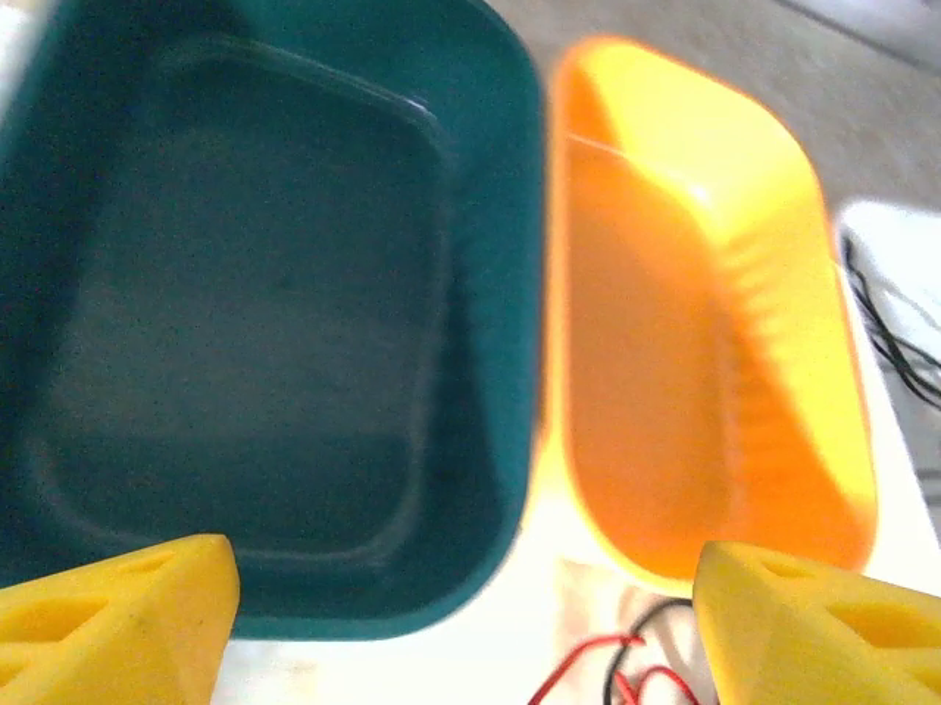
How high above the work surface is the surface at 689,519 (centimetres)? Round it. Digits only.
0

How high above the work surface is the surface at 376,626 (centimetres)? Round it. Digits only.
7

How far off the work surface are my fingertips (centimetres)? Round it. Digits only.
13

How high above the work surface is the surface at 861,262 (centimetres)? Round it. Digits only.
2

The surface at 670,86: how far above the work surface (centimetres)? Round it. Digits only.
5

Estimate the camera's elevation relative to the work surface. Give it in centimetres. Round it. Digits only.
23

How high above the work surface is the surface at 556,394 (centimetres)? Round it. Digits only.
7

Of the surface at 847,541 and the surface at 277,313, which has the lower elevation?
surface at 277,313

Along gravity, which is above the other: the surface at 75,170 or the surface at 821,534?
surface at 821,534

